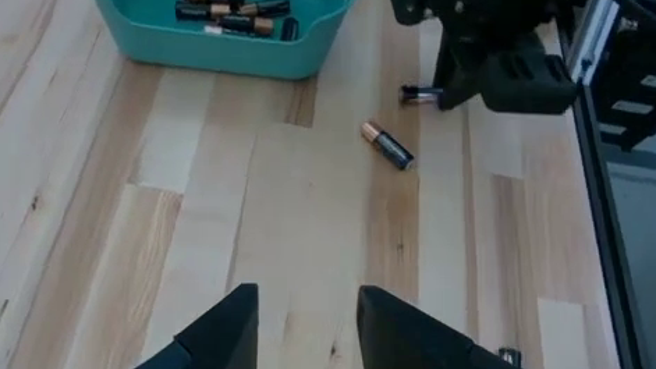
**Is the coppery battery at (x=188, y=10) within the 86 cm mark from the gripper's fingertips when measured in a straight line? Write 1 for yes and 0 for no.**
1

**Relative to the dark-and-copper cylindrical battery at (x=373, y=134), which way is the coppery battery at (x=188, y=10) in the photo: right or left?**
Left

**On screen, is the dark-and-copper cylindrical battery at (x=373, y=134) positioned down or up compared with the coppery battery at (x=188, y=10)?**
Down

**If the gripper travels 10 cm the way it's pointing, do its fingertips pass the point level with the dark-and-copper cylindrical battery at (x=373, y=134)? Write 1 for yes and 0 for no.**
0

